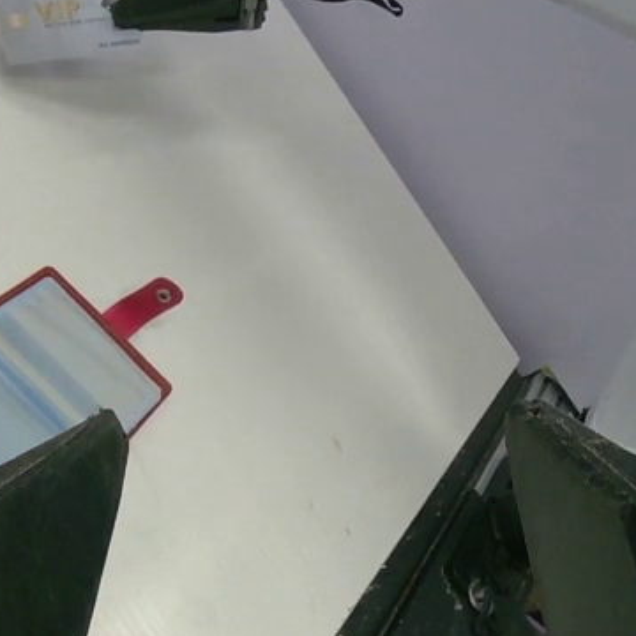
Q1. The pale silver credit card located at (52, 15): left or right of the hand?
A1. left

Q2. Would moving the gripper 900 millimetres in its pointing direction leave it still before the pale silver credit card located at (52, 15)?
A2. no

Q3. Is the card holder located at (36, 363) sitting left or right of the fingertips?
A3. left

